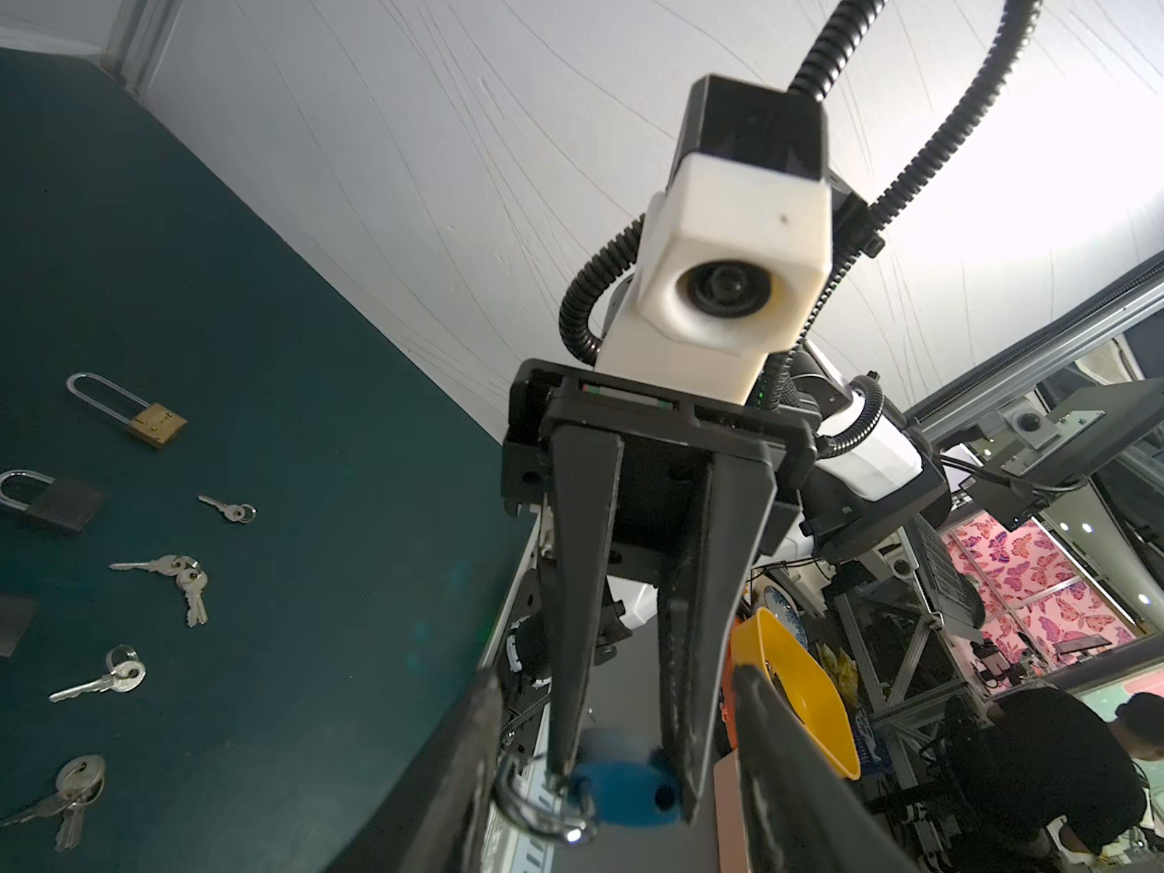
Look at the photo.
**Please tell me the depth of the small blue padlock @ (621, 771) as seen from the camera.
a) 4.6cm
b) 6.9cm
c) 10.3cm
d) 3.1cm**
c

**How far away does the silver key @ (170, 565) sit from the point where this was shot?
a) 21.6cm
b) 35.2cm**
b

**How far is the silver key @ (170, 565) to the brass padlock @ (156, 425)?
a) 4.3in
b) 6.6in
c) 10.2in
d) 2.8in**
a

